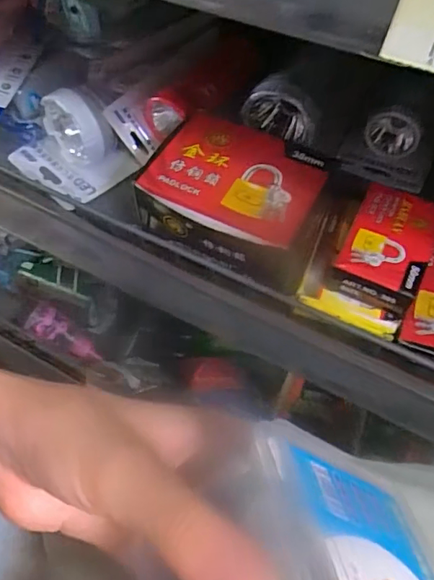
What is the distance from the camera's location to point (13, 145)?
0.466 metres

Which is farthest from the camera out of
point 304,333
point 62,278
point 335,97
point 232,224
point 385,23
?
point 62,278

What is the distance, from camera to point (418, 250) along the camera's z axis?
0.336 m

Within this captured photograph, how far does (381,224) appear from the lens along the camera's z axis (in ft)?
1.132

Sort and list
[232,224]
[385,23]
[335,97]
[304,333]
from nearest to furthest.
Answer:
1. [385,23]
2. [232,224]
3. [304,333]
4. [335,97]

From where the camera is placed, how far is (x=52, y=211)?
1.383 feet

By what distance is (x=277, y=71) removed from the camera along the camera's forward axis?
1.360ft

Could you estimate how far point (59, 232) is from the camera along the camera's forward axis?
1.423 feet

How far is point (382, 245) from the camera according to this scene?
13.27 inches

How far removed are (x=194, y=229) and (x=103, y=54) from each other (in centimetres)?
19.1

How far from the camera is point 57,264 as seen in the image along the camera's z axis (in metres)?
0.625

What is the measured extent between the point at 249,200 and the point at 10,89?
248mm

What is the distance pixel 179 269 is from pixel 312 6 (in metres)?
0.239

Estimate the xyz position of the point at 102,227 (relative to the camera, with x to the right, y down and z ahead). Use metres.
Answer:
(-0.086, -0.047, 0.394)

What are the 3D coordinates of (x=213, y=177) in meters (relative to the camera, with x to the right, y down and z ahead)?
(-0.002, -0.075, 0.350)

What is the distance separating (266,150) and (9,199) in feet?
0.736

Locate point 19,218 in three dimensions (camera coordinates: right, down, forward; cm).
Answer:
(-16.9, -6.1, 44.6)

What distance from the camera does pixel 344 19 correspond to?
168mm

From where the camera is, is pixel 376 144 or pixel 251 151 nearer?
pixel 251 151

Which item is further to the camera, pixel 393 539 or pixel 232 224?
pixel 232 224

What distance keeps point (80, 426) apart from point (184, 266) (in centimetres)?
22.3

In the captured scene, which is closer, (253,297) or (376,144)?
(253,297)

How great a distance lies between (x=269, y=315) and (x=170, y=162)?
0.416 feet
